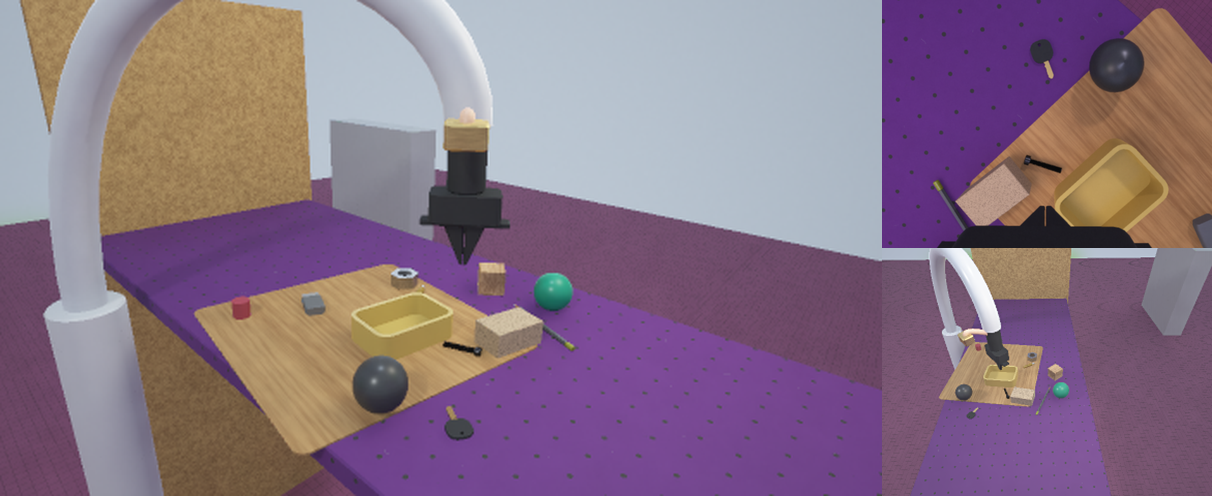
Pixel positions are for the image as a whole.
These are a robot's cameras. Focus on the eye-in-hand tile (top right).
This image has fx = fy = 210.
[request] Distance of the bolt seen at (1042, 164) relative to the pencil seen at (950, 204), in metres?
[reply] 0.13 m
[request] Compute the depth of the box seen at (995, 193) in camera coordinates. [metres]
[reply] 0.24 m
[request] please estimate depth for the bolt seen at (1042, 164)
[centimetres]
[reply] 26 cm
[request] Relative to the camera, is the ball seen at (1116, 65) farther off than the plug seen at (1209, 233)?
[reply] No
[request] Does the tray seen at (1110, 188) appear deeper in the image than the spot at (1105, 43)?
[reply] Yes
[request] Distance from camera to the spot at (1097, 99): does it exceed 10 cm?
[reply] Yes
